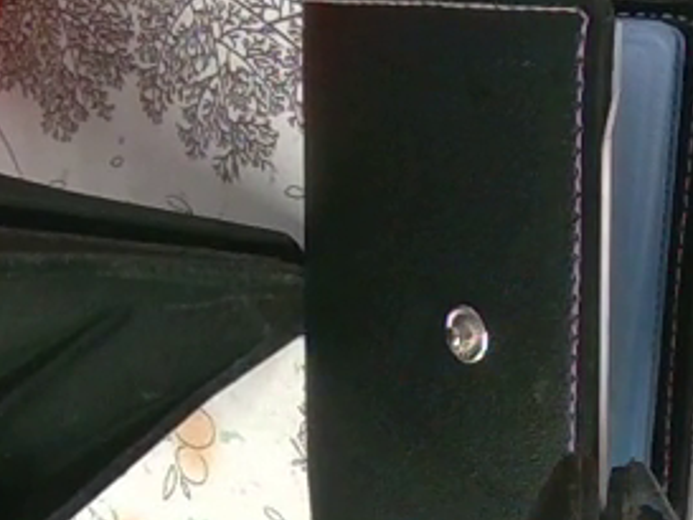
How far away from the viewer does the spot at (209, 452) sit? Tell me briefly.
About 26.1cm from the camera.
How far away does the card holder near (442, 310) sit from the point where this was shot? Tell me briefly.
Somewhere near 17.2cm.
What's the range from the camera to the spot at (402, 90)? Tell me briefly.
About 17.0cm.
